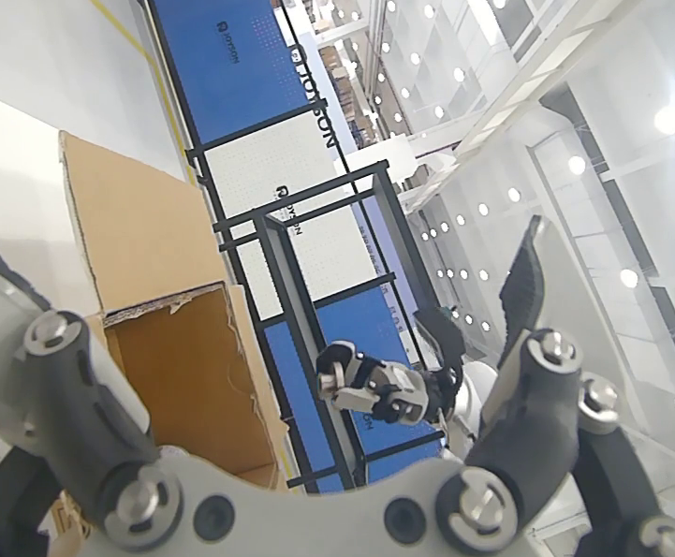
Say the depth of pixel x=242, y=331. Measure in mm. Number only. 592
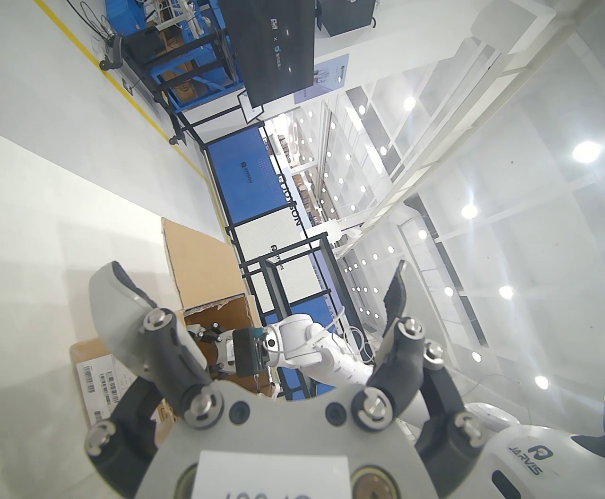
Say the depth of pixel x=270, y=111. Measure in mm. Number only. 3517
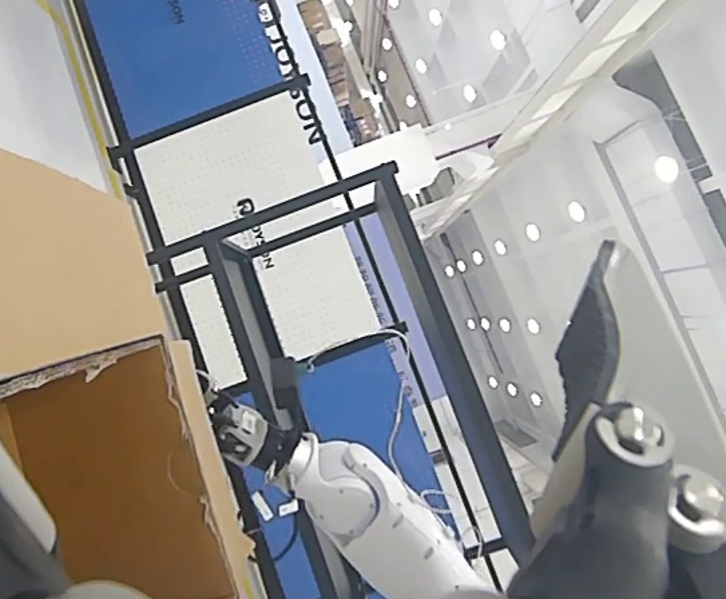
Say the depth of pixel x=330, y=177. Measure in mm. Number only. 3457
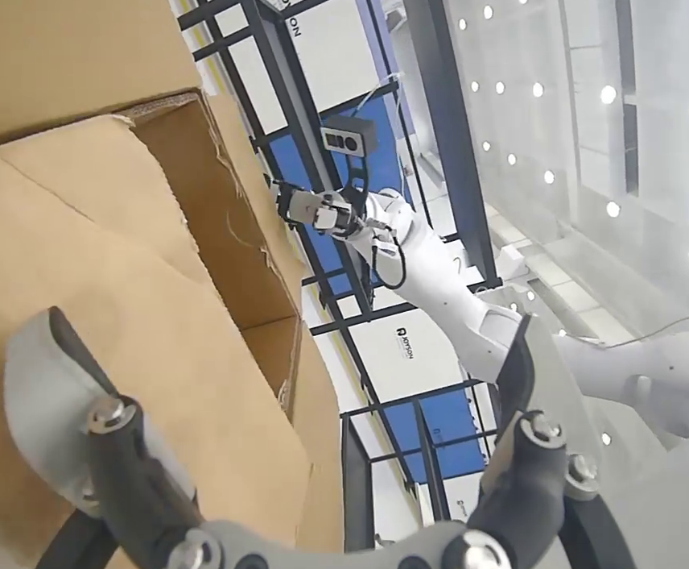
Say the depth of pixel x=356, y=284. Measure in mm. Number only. 1028
